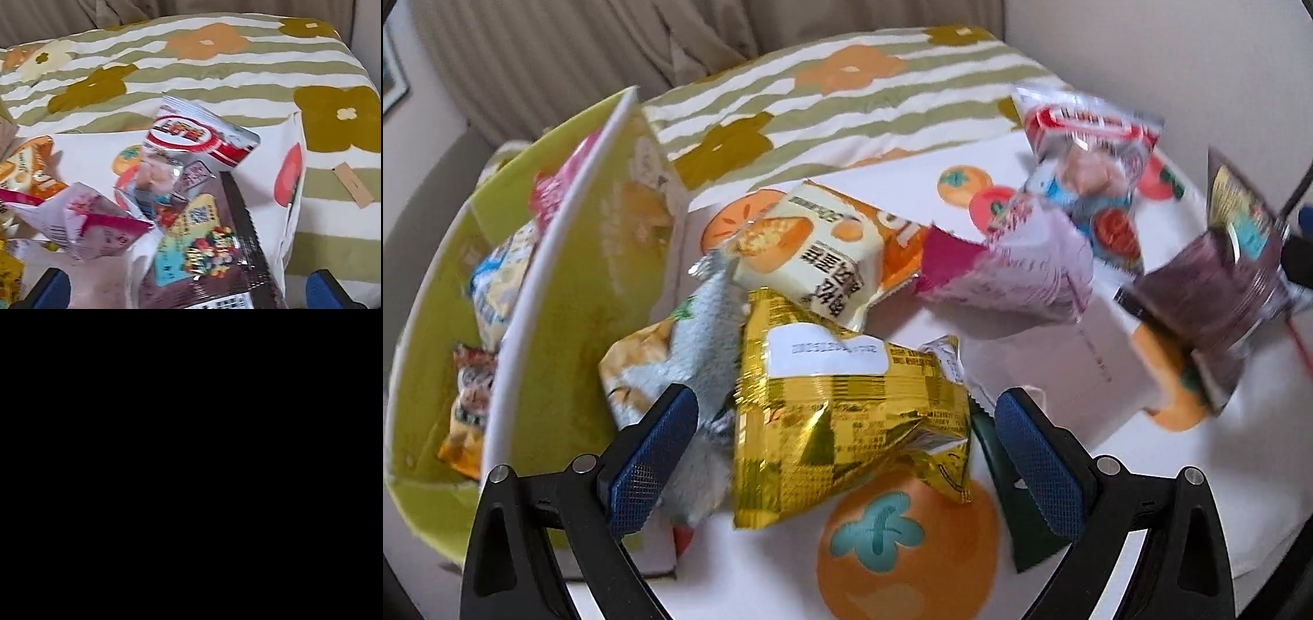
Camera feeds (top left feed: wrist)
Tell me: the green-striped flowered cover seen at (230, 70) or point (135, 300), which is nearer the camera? point (135, 300)
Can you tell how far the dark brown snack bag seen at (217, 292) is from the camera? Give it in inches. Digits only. 4.5
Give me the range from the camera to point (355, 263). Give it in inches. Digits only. 14.6
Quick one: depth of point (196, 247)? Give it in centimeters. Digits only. 13.1
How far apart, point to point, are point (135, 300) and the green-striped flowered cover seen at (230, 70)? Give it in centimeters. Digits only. 70.2
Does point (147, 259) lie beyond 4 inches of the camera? Yep
